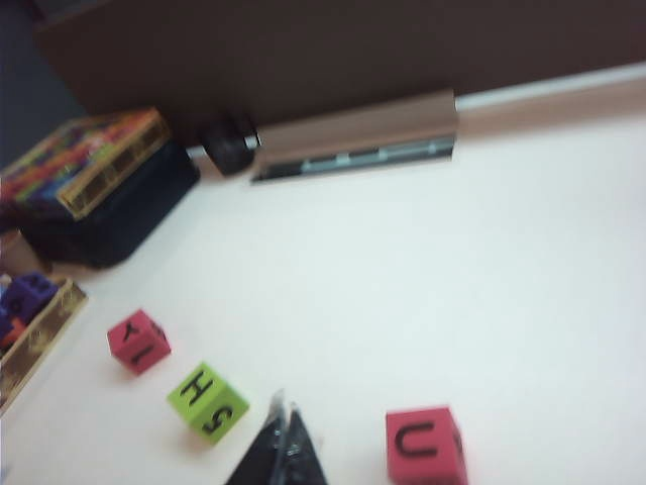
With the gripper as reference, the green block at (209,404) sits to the left.
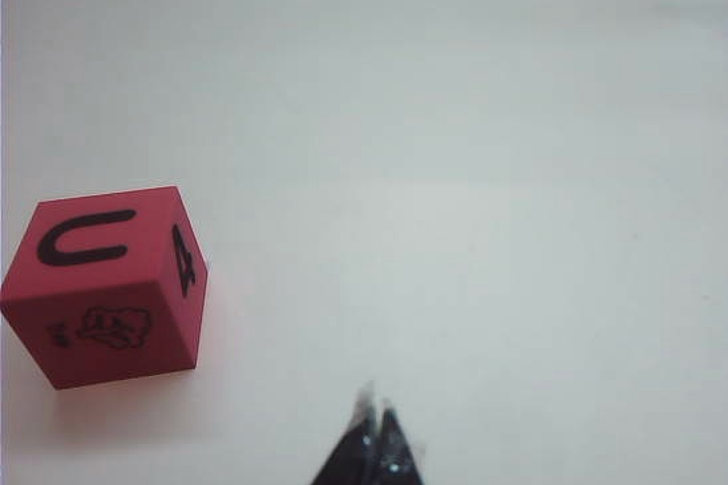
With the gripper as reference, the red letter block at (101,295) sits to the left.
